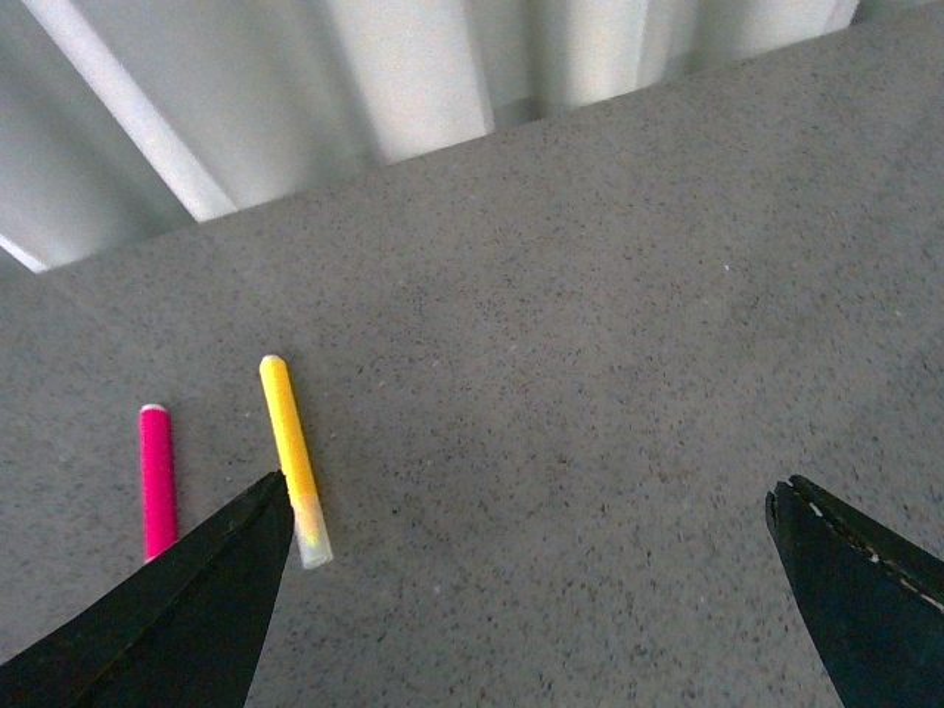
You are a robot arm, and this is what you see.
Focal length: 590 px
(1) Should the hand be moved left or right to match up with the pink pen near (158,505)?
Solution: Left
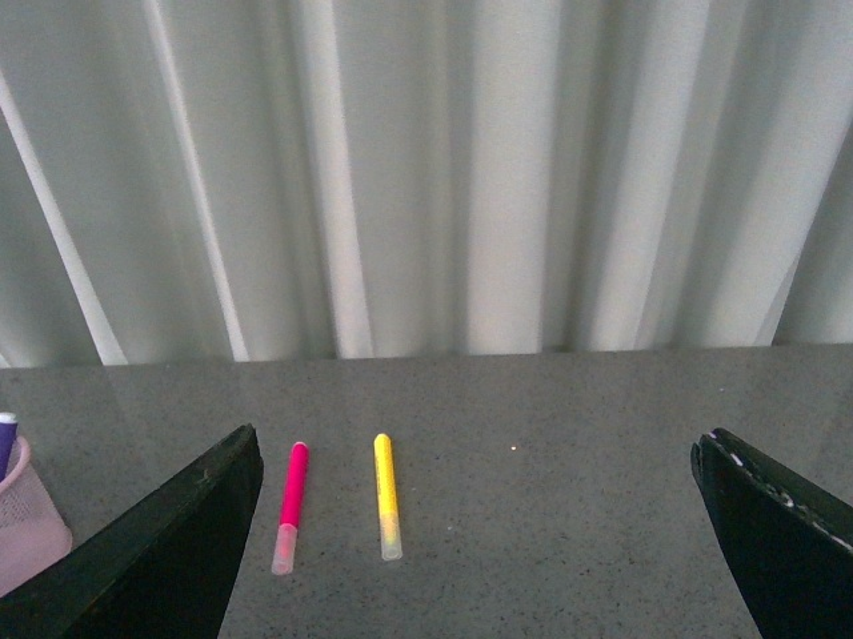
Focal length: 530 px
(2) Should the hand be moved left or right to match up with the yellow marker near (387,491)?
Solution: Left
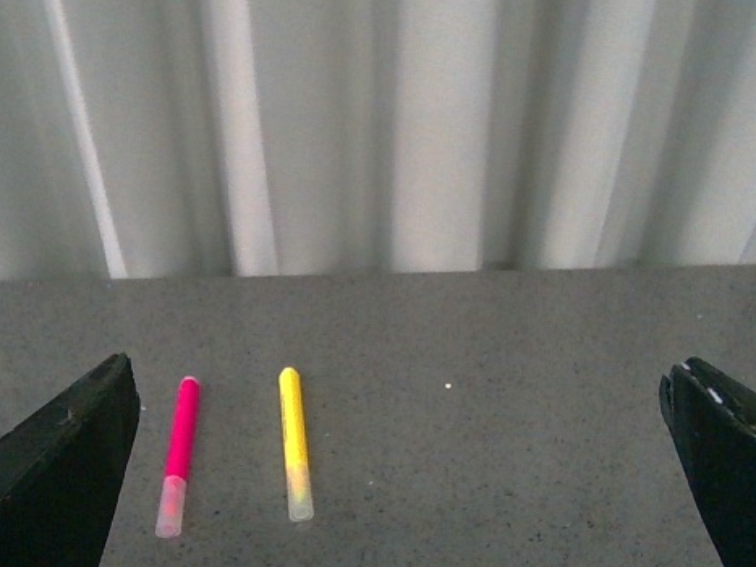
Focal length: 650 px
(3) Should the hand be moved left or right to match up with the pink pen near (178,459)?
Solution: Left
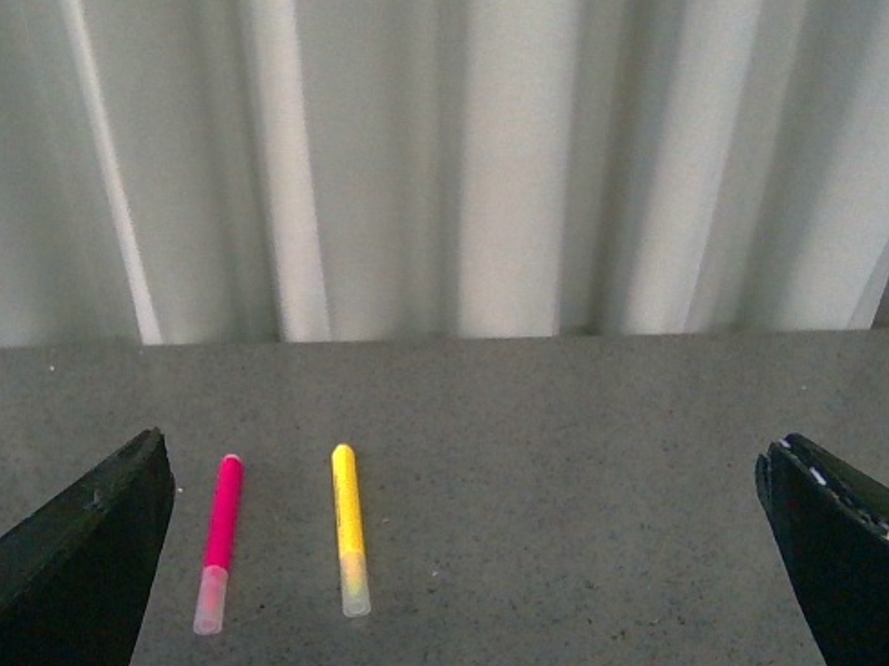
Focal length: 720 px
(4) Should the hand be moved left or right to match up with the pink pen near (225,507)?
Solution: Left
